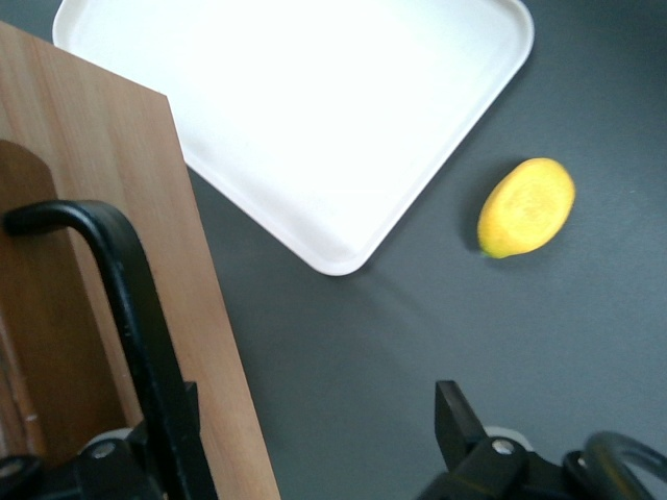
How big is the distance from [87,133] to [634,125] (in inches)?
14.63

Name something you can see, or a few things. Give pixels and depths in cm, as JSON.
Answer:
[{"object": "black bar handle", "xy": [126, 282], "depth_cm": 10.5}]

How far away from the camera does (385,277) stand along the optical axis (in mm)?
371

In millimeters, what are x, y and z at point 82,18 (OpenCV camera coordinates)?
(-251, -229, 391)

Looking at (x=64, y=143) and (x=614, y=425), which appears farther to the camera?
(x=614, y=425)

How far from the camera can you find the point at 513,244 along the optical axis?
30.8 cm

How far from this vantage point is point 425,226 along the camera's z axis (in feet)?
1.171

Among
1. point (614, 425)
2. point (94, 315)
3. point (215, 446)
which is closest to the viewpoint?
point (94, 315)

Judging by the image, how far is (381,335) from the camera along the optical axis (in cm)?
37.9

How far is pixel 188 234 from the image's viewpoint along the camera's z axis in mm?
205

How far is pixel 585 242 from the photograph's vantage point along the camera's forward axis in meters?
0.333

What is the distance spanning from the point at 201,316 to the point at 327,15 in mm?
285

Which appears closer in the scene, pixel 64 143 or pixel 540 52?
pixel 64 143

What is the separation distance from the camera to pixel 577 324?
342mm

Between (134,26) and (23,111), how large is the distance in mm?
309

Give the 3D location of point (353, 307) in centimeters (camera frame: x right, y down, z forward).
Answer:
(1.5, 5.4, 38.1)

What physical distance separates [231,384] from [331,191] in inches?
8.15

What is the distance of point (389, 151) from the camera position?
0.351 metres
